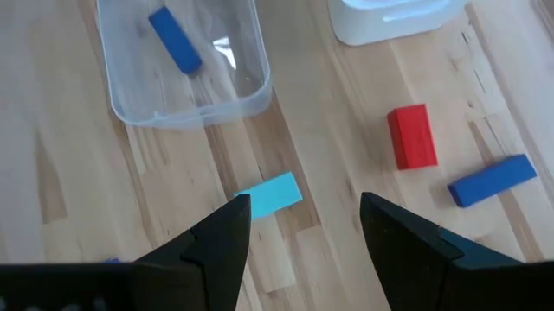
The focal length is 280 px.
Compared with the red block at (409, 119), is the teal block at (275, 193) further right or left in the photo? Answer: left
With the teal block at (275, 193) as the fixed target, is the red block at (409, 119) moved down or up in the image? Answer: down
